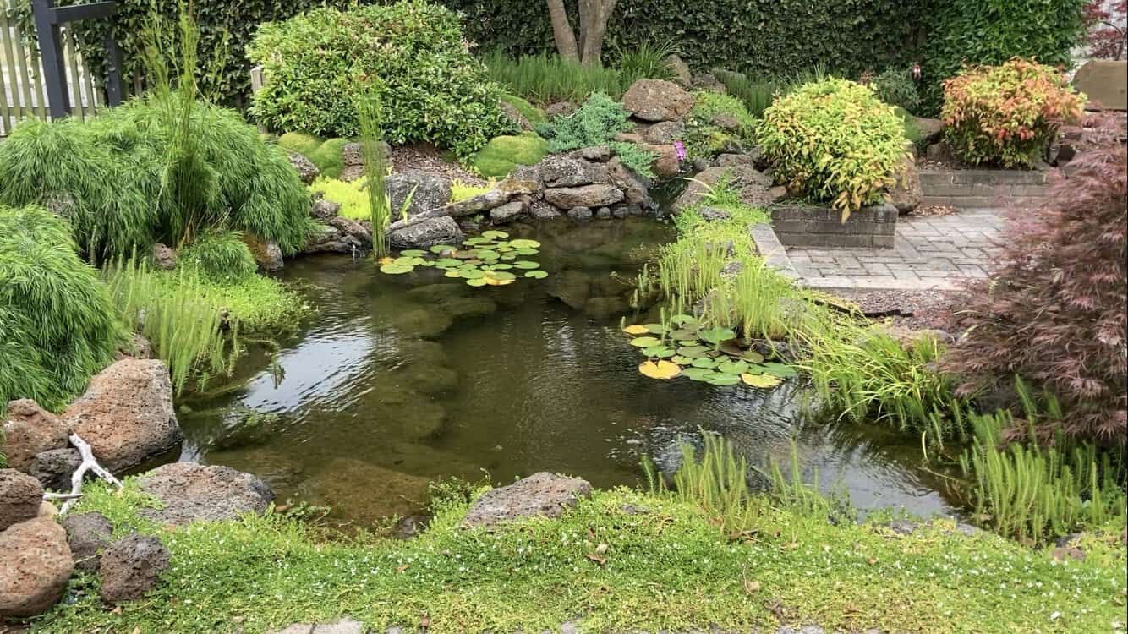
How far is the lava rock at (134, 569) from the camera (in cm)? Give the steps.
Opposite edges: (133, 533), (133, 600)
Physical size ≈ 21.2 cm
Size in the image = 600 - 533 = 67 px
Focal length ≈ 940 px
Depth = focal length · physical size / size in the image = 940 · 21.2 / 67 = 297.4 cm
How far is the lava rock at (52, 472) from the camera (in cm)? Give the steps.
Opposite edges: (30, 465), (79, 465)
Physical size ≈ 19.4 cm
Size in the image = 79 - 30 = 49 px
Depth = focal length · physical size / size in the image = 940 · 19.4 / 49 = 372.2 cm
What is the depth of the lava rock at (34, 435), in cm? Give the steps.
Opposite edges: (28, 398), (28, 472)
Physical size ≈ 29.5 cm
Size in the image = 472 - 398 = 74 px
Depth = focal length · physical size / size in the image = 940 · 29.5 / 74 = 374.7 cm
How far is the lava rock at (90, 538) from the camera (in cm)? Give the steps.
Opposite edges: (87, 512), (87, 570)
Physical size ≈ 19.8 cm
Size in the image = 570 - 512 = 58 px
Depth = focal length · physical size / size in the image = 940 · 19.8 / 58 = 320.9 cm
